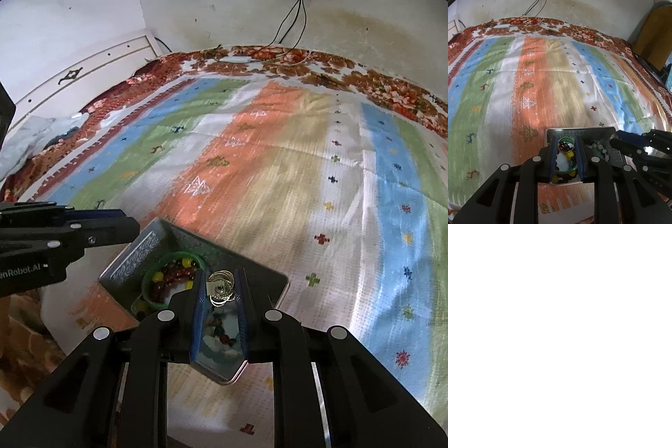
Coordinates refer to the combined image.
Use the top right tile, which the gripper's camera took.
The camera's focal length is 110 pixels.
Give me the depth of point (x=607, y=143). 8.6 inches
Along the viewing direction, how far away is the shallow metal tray near (x=581, y=130)? 7.3 inches
The shallow metal tray near (x=581, y=130) is how far from the striped bedspread near (x=538, y=86)? 7.8 inches
Between point (x=611, y=55) and the striped bedspread near (x=538, y=86), what's closest to the camera? The striped bedspread near (x=538, y=86)
Point (x=536, y=159) or point (x=543, y=35), farther from camera? Point (x=543, y=35)
Need depth of point (x=532, y=28) from the camera. 24.3 inches
